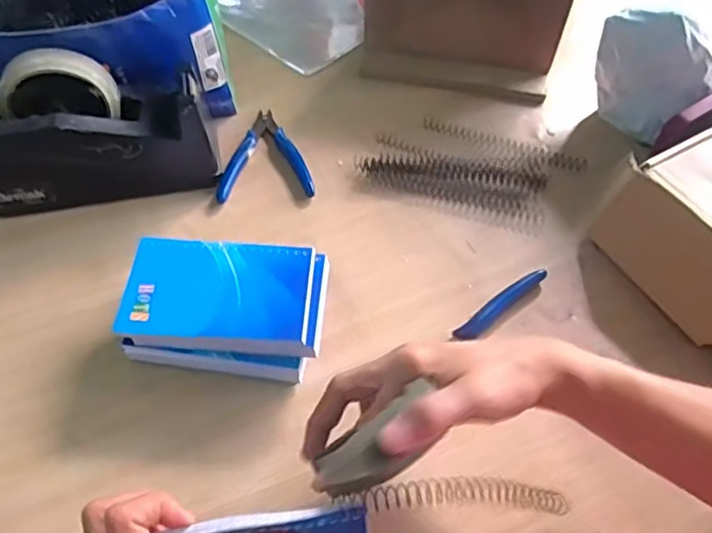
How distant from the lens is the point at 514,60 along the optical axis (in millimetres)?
674

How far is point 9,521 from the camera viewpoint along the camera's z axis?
1.388ft

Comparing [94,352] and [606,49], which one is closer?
[94,352]

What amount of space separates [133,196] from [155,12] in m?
0.166

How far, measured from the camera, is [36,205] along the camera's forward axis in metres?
0.571

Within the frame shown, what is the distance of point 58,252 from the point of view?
0.551 metres

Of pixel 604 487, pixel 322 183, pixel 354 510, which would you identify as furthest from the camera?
pixel 322 183

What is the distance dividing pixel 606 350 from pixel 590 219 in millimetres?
124

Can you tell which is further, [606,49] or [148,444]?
[606,49]

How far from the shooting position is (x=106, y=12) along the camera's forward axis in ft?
1.945

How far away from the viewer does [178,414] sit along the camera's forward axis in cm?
47.6

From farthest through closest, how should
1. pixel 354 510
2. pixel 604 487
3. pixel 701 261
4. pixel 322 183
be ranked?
pixel 322 183 > pixel 701 261 > pixel 604 487 > pixel 354 510

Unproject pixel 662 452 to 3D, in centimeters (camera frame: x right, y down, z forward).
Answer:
(17.5, 10.6, 37.1)

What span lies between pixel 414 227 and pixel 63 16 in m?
0.386

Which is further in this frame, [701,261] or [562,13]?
[562,13]

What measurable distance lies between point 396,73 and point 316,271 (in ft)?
1.032

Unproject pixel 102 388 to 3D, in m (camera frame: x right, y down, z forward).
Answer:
(-0.193, 0.093, 0.482)

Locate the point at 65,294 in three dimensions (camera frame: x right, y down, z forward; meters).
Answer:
(-0.243, 0.023, 0.525)

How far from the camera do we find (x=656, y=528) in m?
0.420

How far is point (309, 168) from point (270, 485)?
0.302 metres

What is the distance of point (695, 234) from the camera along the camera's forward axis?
495 millimetres

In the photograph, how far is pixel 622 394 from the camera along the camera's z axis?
0.364 m

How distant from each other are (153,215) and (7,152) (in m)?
0.130
